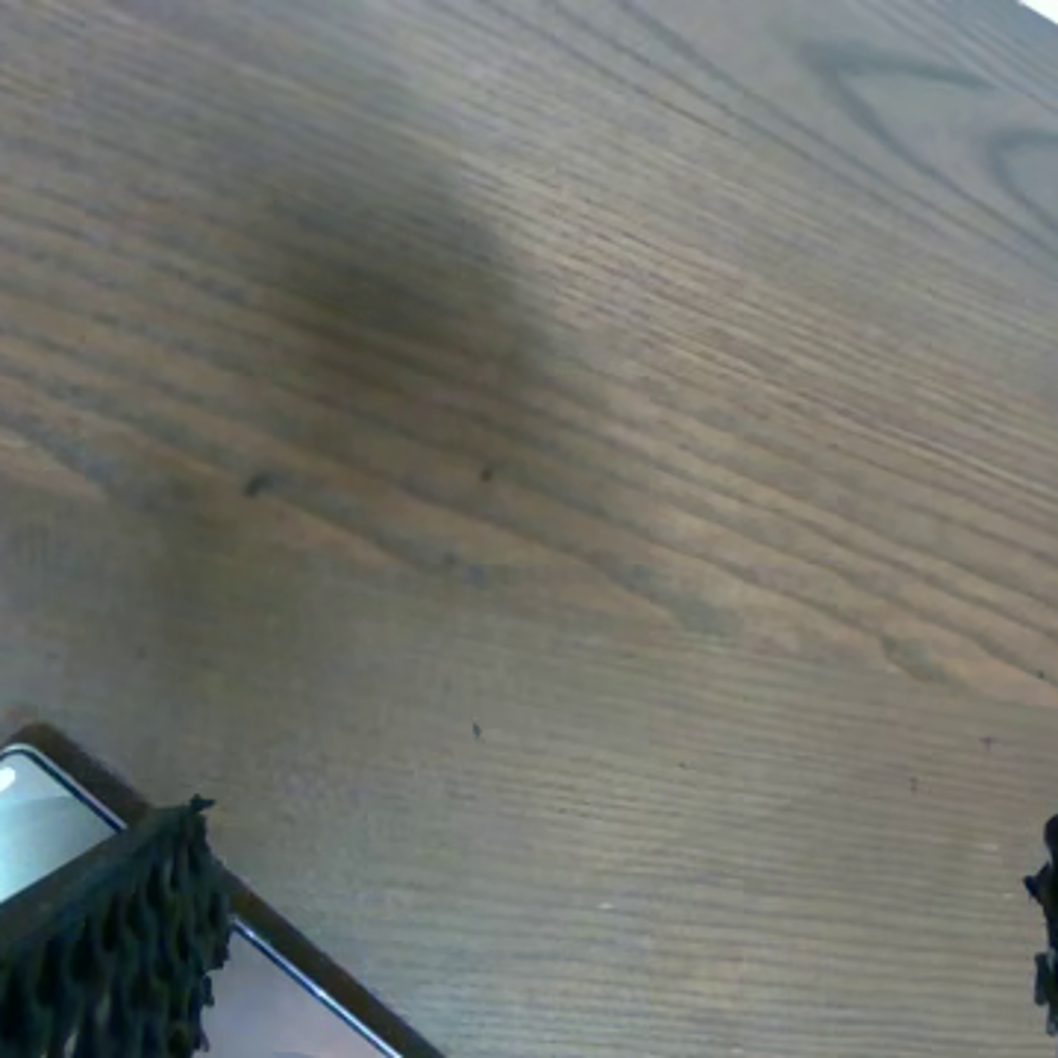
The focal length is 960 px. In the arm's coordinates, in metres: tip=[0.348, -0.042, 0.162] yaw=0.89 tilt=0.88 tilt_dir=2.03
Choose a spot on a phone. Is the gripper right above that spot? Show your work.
Phone: at (19, 821)
Going straight down, the gripper lands at: (345, 852)
Gap right in the image ≈ -0.071 m
Gap up in the image ≈ 0.005 m
Image right, in the arm's axes = (cos(yaw), sin(yaw)) = (cos(0.89), sin(0.89)) = (0.629, 0.777)
Image up, in the arm's axes = (-sin(yaw), cos(yaw)) = (-0.777, 0.629)
Move = gap right × image right + gap up × image up = -0.071 × (0.629, 0.777) + 0.005 × (-0.777, 0.629) = (-0.049, -0.052) m
Target = tip + move = (0.348, -0.042) + (-0.049, -0.052) = (0.299, -0.094) m
Distance to move = √((-0.049)² + (-0.052)²) = 0.071 m
Lined up (within 0.02 m)? 0.071 ≥ 0.02, so no
